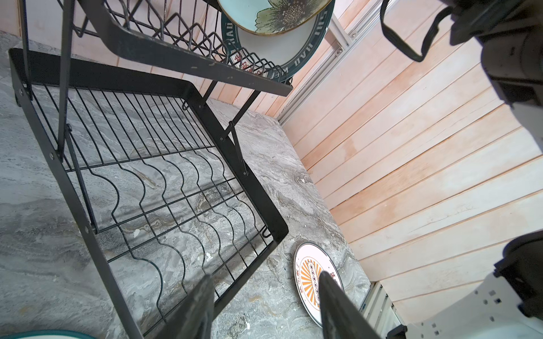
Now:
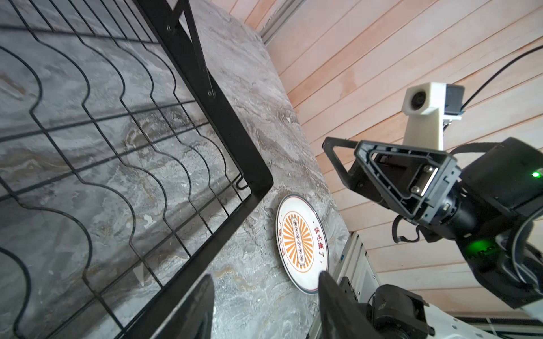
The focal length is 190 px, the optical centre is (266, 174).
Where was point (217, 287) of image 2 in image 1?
[250, 309]
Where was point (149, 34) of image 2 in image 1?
[209, 141]
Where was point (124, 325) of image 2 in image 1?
hidden
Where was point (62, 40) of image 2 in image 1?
[170, 155]
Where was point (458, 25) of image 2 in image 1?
[426, 105]
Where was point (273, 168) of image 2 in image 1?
[290, 220]
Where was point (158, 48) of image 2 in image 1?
[214, 148]
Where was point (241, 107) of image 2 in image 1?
[265, 176]
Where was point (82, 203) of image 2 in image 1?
[177, 244]
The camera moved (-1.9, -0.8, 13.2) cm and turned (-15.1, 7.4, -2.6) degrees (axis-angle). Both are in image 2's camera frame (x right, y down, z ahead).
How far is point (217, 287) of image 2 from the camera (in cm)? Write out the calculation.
Same point in image 1: (250, 309)
Lens distortion: small, but non-square pixels can throw off triangulation
Depth: about 24.0 cm
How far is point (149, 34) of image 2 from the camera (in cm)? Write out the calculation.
Same point in image 1: (209, 141)
Lens distortion: small, but non-square pixels can throw off triangulation
Depth: about 29.9 cm
